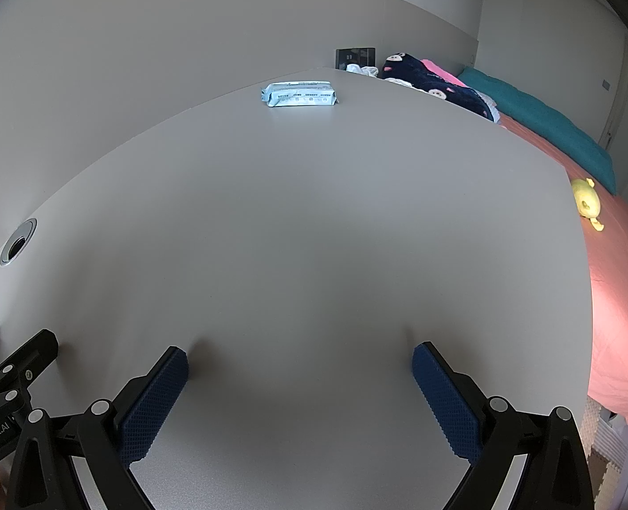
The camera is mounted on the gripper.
Measure the straight-line distance from the light blue wipes packet at <299, 94> to pixel <227, 157>. Answer in centimeters. If it isn't there, say 'unknown'.
About 14.1 cm.
what is distance of the grey table at <300, 239> to the camera
Answer in centimeters. If it isn't there, say 'unknown'.
About 15.4 cm.
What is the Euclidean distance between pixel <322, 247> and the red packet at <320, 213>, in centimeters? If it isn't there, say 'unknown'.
unknown
